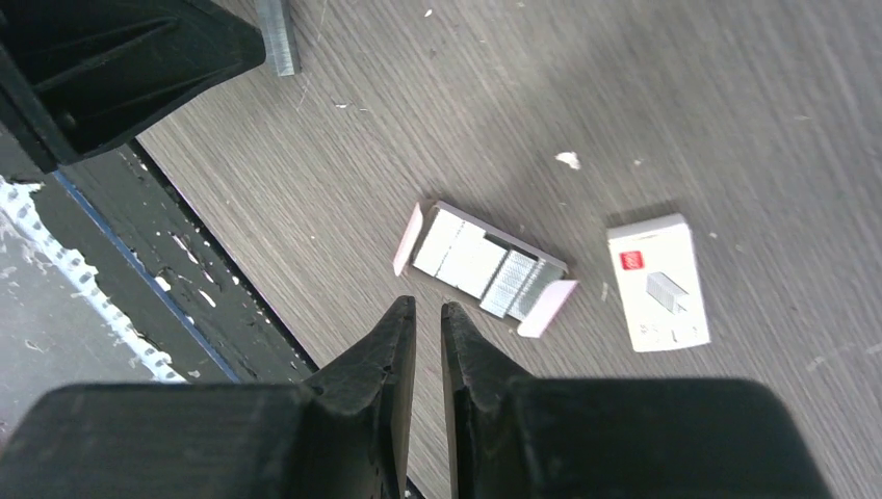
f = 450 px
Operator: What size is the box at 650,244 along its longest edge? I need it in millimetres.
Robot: Roughly 58 millimetres at its longest.
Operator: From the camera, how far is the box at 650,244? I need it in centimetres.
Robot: The box at 650,244 sits about 17.8 centimetres away.
